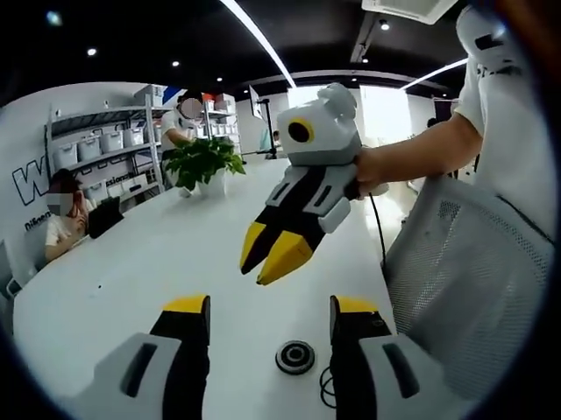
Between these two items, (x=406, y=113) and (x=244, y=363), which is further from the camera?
(x=406, y=113)

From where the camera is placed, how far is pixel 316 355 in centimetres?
16.7

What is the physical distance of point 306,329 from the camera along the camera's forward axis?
0.21m

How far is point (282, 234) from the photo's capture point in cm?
14.7

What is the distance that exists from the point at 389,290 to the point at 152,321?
0.40m

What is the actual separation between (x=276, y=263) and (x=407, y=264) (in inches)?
9.41

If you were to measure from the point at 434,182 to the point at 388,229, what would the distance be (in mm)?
1844

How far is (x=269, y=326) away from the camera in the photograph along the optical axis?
21.7 centimetres

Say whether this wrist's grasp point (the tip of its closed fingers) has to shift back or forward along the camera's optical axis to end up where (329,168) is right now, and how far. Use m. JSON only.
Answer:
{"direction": "forward", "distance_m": 0.059}

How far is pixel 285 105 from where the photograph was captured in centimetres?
501.7

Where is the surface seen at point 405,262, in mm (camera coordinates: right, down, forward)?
(212, 82, 244)

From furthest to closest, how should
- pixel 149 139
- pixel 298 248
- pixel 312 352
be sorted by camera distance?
pixel 149 139, pixel 312 352, pixel 298 248

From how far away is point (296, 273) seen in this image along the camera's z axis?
1.034 ft

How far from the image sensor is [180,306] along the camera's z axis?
0.08 metres

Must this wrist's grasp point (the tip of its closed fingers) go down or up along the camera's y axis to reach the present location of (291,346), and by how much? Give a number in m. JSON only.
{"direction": "down", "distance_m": 0.093}

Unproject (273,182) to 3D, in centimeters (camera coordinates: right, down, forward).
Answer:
(-1.6, -15.6, 96.2)

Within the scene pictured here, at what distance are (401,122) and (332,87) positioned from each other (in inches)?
244.54

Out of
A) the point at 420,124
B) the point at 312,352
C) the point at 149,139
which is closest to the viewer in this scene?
the point at 312,352

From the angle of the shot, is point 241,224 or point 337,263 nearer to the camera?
point 337,263

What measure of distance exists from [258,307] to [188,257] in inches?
8.97

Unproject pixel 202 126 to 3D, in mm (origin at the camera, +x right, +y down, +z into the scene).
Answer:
(-1505, -1748, 3276)

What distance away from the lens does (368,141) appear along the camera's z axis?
15.808ft

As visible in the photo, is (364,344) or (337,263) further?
(337,263)

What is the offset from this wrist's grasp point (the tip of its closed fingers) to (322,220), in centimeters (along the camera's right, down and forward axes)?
(3.1, -5.2, 2.5)

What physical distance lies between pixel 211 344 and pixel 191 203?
27.60 inches

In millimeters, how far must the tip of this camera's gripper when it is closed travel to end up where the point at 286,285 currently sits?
187

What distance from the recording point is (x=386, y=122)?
14.600ft
